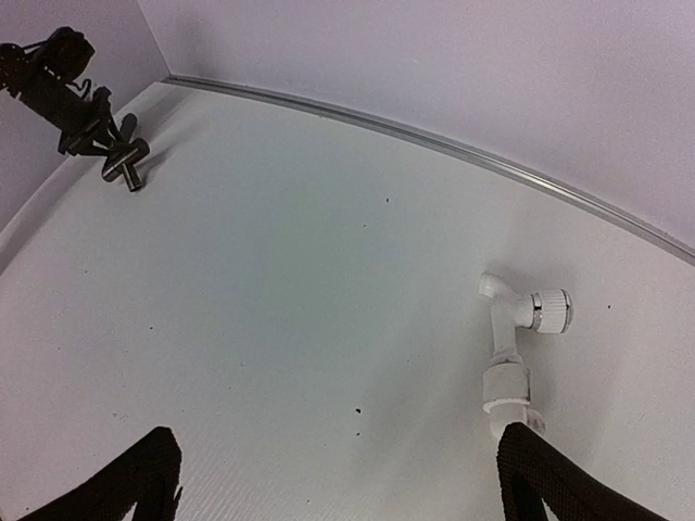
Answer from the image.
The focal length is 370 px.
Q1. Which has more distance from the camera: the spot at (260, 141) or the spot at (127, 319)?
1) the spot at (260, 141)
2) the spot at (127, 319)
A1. 1) the spot at (260, 141)

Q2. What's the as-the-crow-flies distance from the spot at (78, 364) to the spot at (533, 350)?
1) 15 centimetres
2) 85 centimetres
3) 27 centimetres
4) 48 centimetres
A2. 4) 48 centimetres

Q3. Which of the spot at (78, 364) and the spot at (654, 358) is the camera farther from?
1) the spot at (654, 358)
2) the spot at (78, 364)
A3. 2) the spot at (78, 364)

